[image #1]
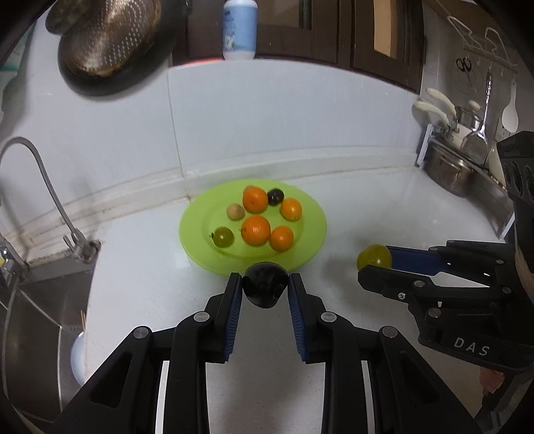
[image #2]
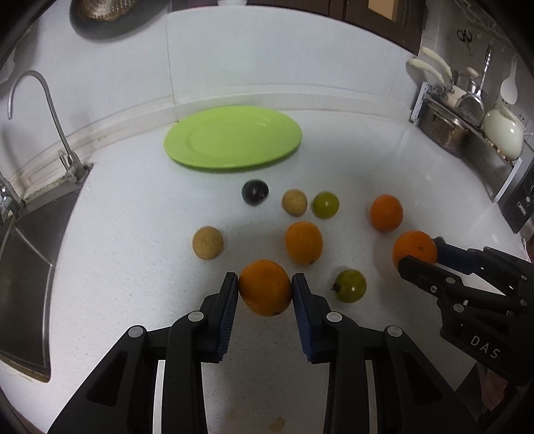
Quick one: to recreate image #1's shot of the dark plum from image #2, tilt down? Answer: No
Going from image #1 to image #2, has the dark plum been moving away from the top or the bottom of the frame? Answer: The bottom
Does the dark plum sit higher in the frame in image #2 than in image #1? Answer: Yes
